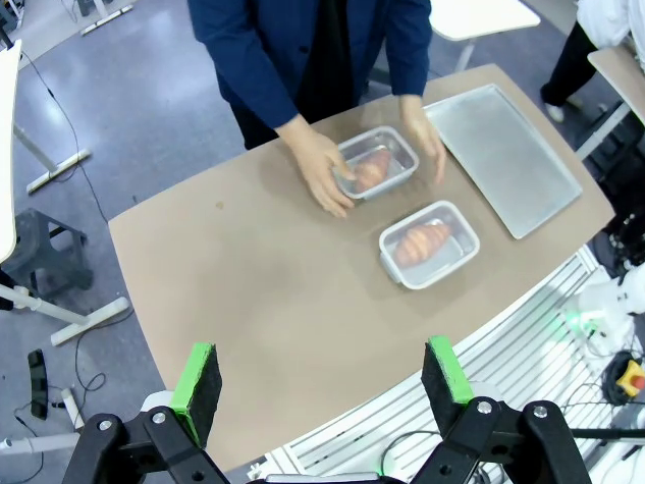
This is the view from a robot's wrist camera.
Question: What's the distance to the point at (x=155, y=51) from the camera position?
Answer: Estimated at 218.5 centimeters.

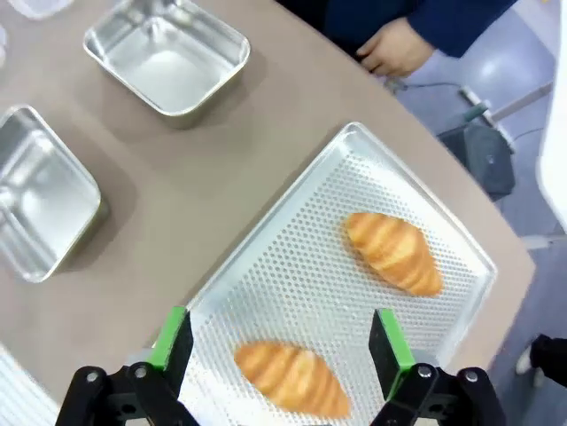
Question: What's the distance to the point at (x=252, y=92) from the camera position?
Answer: Estimated at 36.8 centimeters.

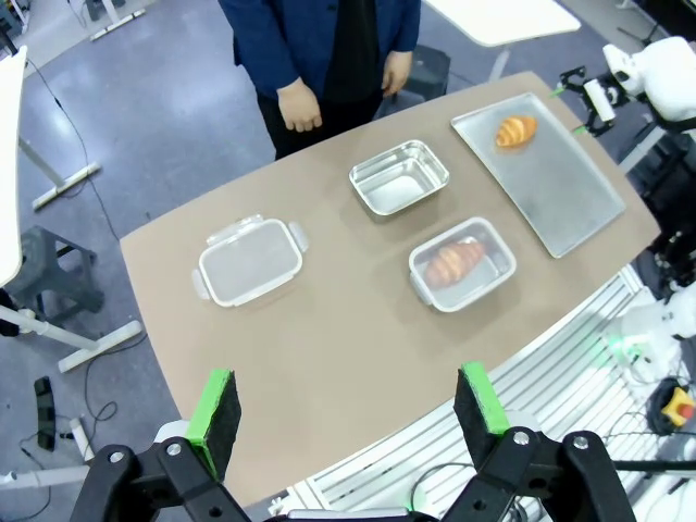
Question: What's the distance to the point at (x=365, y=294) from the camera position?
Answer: Estimated at 73.4 centimeters.

